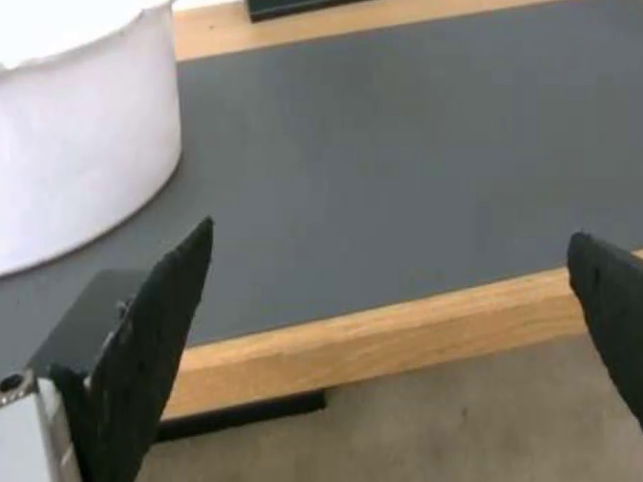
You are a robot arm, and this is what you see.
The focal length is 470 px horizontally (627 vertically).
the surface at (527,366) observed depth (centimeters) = 118.2
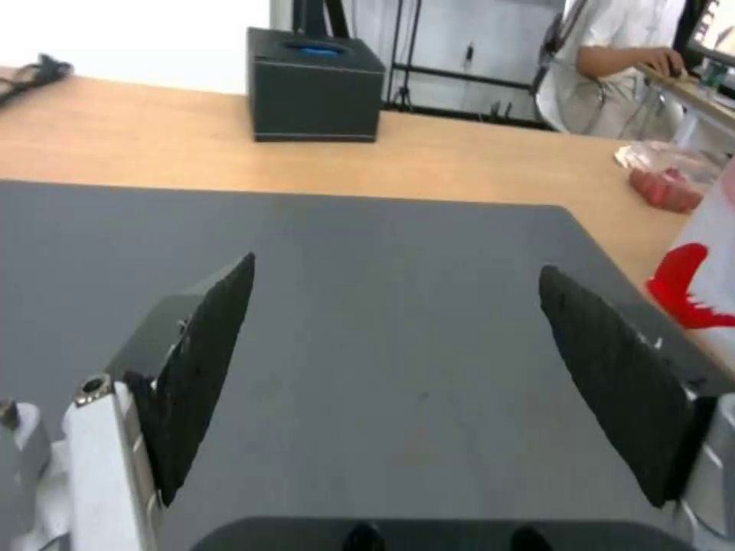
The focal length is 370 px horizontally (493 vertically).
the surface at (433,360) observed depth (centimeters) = 35.3
